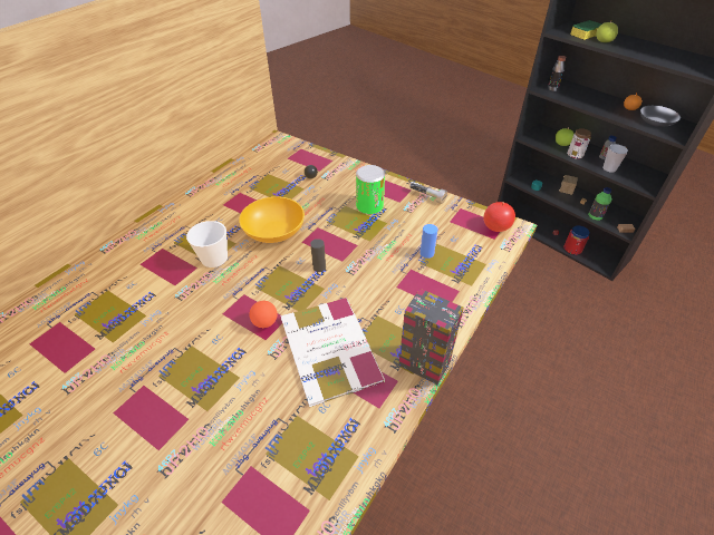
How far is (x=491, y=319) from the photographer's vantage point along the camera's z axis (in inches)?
80.95

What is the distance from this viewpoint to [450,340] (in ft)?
2.610

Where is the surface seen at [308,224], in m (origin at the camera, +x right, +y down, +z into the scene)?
(-0.126, -0.111, 1.205)

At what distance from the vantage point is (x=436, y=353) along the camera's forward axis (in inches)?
32.01

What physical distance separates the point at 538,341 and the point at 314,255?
4.299ft

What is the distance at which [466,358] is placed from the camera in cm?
191.5

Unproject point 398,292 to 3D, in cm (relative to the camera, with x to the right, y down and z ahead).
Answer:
(9.4, 5.6, 103.9)

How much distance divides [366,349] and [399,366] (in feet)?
0.240

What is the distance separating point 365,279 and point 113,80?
71.3 cm

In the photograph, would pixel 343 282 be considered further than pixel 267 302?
Yes

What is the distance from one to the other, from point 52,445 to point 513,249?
1.029 metres

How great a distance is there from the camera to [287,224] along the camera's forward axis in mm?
1199

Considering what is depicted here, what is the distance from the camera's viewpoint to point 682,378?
1.844 metres

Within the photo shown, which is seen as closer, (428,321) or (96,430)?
(428,321)

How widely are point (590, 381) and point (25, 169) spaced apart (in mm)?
1944

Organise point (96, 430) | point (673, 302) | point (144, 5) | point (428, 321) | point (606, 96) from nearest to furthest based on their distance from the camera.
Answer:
1. point (428, 321)
2. point (96, 430)
3. point (144, 5)
4. point (606, 96)
5. point (673, 302)

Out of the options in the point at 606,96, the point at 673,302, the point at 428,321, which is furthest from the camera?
the point at 673,302

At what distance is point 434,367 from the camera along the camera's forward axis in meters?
0.843

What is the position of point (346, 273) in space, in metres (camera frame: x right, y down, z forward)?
(-0.025, 0.014, 1.081)

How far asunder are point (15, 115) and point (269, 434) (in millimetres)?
778

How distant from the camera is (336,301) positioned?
3.310 ft

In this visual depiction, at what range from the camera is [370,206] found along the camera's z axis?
1209 millimetres
